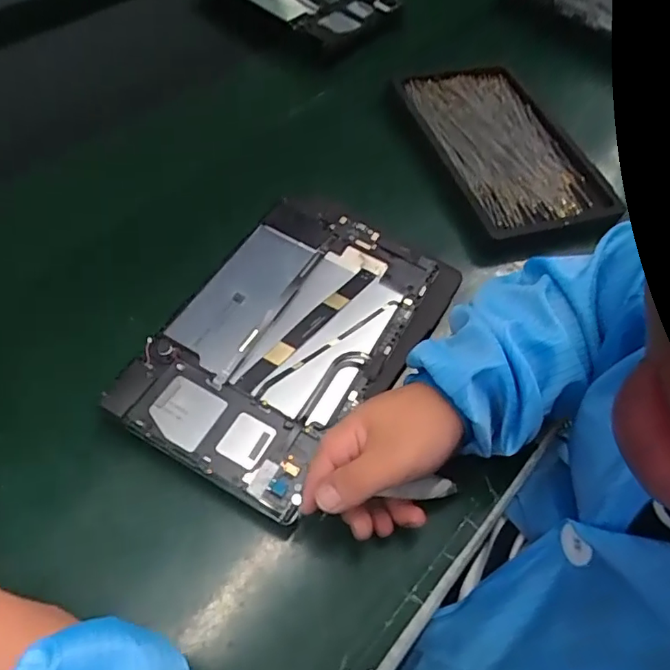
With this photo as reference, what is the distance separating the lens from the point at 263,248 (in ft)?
1.437

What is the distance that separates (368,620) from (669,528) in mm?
186

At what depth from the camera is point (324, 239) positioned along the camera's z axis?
0.453 metres

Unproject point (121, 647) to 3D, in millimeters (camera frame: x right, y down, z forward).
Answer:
(-83, 122, 213)

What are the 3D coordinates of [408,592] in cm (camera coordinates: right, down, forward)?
(4.5, 16.0, 34.0)

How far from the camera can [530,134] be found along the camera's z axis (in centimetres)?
56.9

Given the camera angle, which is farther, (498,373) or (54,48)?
(54,48)

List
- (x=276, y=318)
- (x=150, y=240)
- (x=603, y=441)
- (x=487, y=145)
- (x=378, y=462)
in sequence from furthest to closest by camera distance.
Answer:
(x=150, y=240), (x=487, y=145), (x=276, y=318), (x=378, y=462), (x=603, y=441)

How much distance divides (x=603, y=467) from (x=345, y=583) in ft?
0.549

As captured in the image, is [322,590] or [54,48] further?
[54,48]

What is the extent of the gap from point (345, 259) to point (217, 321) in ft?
0.383

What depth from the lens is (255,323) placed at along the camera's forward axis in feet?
1.313

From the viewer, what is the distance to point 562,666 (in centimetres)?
22.5

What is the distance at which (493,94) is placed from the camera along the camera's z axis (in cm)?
60.5

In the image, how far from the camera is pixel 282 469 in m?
0.345

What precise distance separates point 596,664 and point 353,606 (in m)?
0.156

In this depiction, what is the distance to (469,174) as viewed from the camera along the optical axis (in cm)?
52.6

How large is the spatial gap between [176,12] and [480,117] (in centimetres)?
42.6

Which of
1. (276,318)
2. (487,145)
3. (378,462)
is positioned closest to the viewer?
(378,462)

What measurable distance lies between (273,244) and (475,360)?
0.652 ft

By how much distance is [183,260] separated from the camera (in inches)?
25.90

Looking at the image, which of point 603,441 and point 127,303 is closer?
point 603,441

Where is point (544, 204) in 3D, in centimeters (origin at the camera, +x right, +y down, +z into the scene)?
(20.0, -12.5, 52.1)
